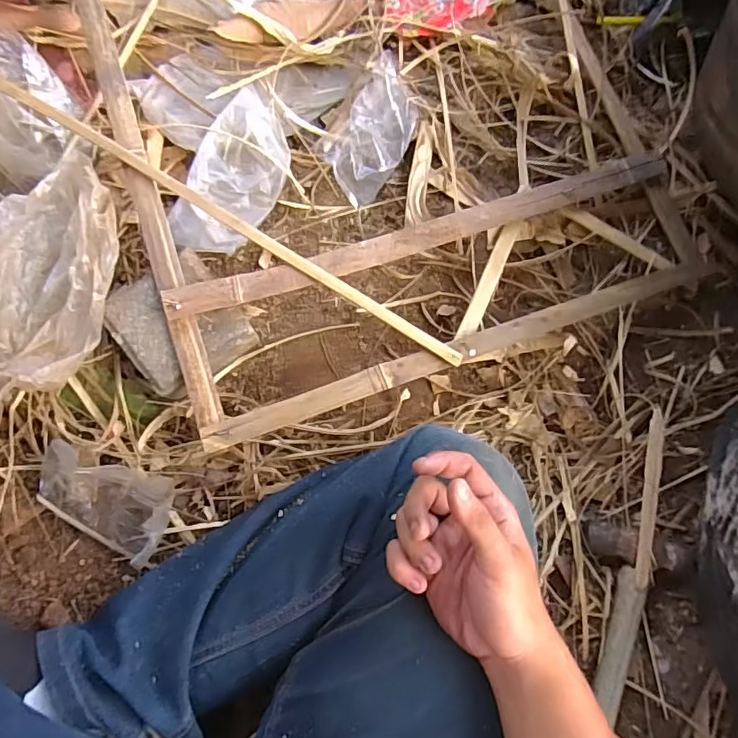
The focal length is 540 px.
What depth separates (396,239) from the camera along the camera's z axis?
1.634 ft

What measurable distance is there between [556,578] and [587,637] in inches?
2.41

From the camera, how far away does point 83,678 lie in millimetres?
428

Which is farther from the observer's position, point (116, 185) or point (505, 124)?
point (505, 124)

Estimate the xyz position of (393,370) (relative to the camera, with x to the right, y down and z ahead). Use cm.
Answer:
(2.1, 0.2, 47.6)

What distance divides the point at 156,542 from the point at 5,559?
0.469 feet

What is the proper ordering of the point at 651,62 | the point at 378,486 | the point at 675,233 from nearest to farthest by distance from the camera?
the point at 378,486 < the point at 675,233 < the point at 651,62

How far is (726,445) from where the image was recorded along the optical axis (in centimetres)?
49.8

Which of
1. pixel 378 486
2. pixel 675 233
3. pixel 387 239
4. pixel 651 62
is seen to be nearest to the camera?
pixel 378 486

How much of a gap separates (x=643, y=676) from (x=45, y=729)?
51.1 centimetres

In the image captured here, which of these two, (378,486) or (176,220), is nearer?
(378,486)

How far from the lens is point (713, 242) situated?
58.8 cm

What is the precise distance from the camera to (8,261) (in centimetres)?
47.7

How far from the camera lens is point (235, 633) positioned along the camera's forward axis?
1.352 ft

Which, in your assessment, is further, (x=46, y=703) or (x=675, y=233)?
(x=675, y=233)

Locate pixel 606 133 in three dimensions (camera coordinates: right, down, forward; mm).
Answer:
(260, -257, 596)

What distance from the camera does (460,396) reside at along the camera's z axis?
1.770 ft

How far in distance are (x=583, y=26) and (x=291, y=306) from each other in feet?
1.53

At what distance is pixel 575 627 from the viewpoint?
1.680 feet

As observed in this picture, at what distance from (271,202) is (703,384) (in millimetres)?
479

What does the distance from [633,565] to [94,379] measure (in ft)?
1.74

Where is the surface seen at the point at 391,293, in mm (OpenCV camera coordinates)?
(22, -76, 546)

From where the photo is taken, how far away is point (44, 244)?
49.8 cm
